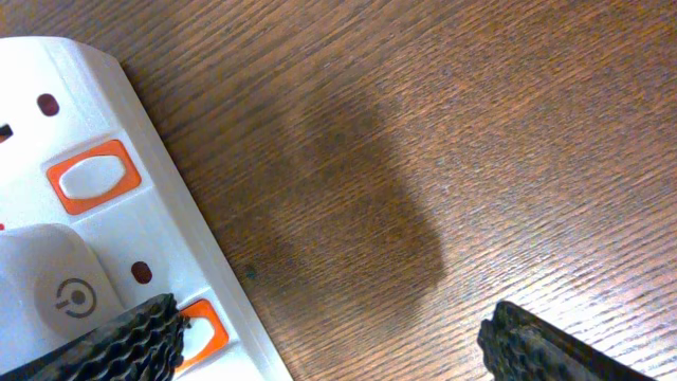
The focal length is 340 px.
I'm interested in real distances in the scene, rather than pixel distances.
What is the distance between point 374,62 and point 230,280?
85 millimetres

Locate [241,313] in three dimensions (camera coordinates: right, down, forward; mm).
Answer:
(-30, 39, 108)

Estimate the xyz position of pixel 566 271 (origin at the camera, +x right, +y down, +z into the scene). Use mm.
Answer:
(75, 27, 111)

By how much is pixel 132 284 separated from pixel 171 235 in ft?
0.056

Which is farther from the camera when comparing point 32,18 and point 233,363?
point 32,18

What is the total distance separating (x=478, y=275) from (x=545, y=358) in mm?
44

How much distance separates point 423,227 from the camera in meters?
0.114

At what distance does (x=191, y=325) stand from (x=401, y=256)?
0.068 m

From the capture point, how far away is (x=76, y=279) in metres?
0.079

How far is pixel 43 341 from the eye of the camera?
69 millimetres

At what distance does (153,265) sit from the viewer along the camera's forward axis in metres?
0.100

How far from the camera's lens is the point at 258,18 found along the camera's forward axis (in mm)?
114

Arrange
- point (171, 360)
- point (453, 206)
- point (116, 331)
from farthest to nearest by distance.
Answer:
point (453, 206), point (171, 360), point (116, 331)

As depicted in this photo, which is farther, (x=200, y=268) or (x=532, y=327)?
(x=200, y=268)

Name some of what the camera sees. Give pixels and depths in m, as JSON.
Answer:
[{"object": "orange switch", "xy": [202, 328], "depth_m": 0.100}]

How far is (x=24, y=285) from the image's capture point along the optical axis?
0.069m

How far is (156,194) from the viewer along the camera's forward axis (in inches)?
4.01

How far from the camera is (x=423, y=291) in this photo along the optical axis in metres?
0.115
